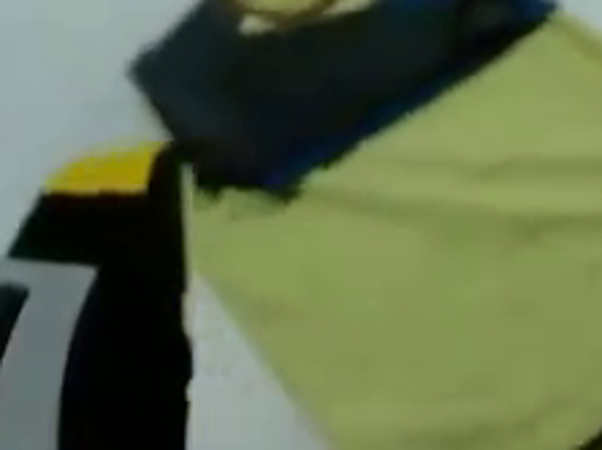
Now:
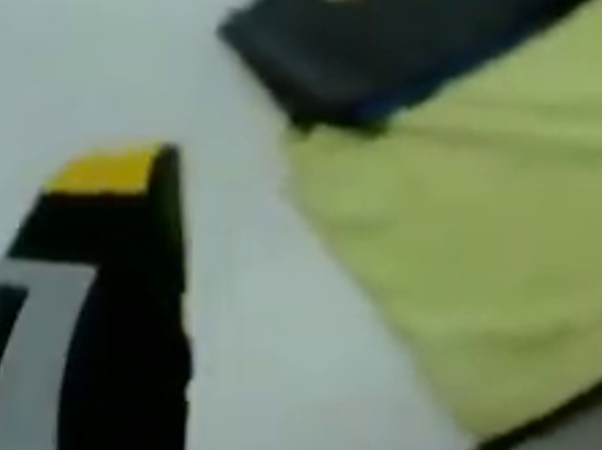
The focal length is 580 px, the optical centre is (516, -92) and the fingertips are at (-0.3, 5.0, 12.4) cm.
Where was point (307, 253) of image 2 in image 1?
[216, 332]
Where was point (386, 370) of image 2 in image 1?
out of view
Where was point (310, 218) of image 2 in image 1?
[219, 293]
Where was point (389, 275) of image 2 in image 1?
[302, 361]
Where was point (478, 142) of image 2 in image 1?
[402, 207]
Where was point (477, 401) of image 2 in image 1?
out of view
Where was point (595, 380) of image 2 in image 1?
out of view
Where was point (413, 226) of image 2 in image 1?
[328, 307]
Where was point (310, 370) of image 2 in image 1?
out of view
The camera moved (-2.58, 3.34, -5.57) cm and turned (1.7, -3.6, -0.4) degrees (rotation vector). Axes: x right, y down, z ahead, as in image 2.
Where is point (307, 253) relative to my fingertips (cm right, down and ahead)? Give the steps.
In image 1: (216, 332)
Lens distortion: too large to triangulate
Depth ~ 27.2 cm
Right of the camera ~ -11.9 cm
Down from the camera ~ 19.7 cm
From the fingertips = (right, down, depth) - fingertips = (-11.9, 19.7, 27.2) - (-0.3, 5.0, 12.4) = (-11.6, 14.7, 14.8) cm
Between the fingers? no
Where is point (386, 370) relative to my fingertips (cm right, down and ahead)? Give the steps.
In image 1: out of view, so can't triangulate
Depth ~ 21.4 cm
Right of the camera ~ -6.5 cm
Down from the camera ~ 23.0 cm
From the fingertips = (right, down, depth) - fingertips = (-6.5, 23.0, 21.4) - (-0.3, 5.0, 12.4) = (-6.2, 18.0, 9.0) cm
Between the fingers? no
